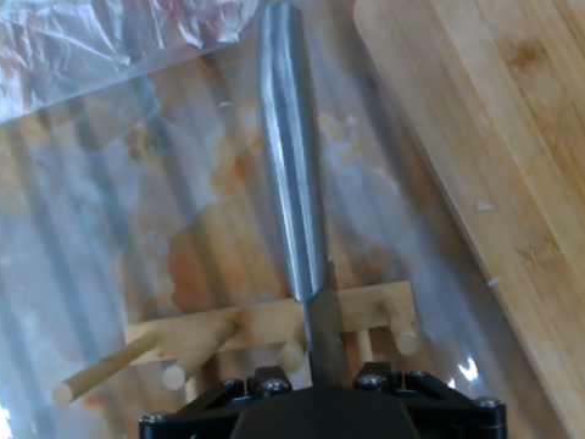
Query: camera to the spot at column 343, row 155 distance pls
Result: roughly 30.9 centimetres
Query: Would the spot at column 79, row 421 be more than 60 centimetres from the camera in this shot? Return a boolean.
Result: false
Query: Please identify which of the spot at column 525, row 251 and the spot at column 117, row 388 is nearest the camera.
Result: the spot at column 525, row 251
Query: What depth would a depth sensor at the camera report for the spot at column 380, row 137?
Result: roughly 30.7 centimetres
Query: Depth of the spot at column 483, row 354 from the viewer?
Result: roughly 29.8 centimetres
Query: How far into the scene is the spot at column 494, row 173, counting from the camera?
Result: roughly 28.3 centimetres
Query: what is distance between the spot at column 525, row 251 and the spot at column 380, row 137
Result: roughly 9.9 centimetres
